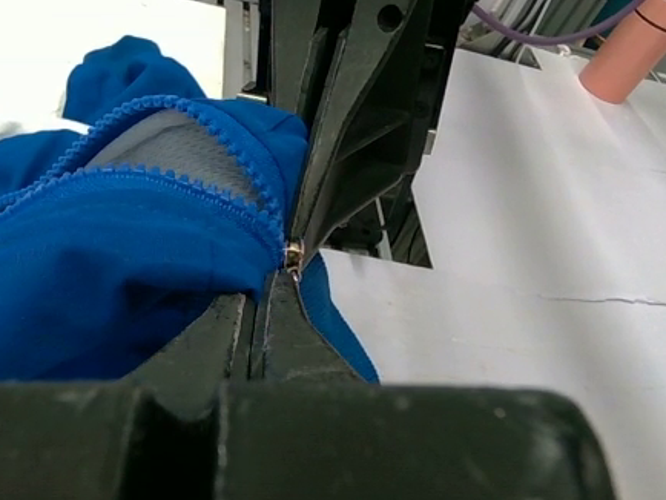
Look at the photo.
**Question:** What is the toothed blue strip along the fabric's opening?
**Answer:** A zipper

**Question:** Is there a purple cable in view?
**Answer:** Yes, a purple cable is visible near the top right.

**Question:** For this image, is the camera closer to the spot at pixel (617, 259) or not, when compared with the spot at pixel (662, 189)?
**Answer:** yes

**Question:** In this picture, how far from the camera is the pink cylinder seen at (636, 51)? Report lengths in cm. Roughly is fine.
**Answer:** 72 cm

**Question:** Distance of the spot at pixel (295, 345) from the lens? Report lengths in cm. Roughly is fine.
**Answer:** 10 cm

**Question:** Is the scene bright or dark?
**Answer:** Bright

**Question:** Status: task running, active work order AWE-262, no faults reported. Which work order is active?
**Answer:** AWE-262

